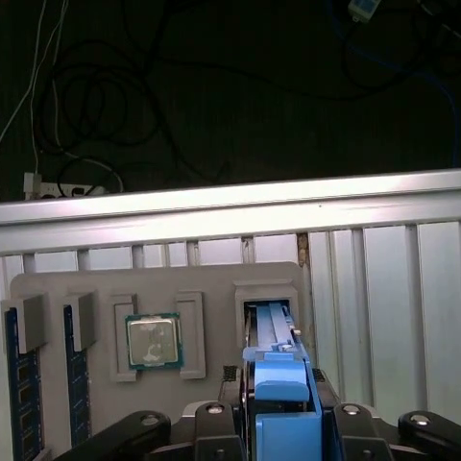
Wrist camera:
How wide is the processor chip seen at column 154, row 338 where the fingers would close on it (millimeters)?
34
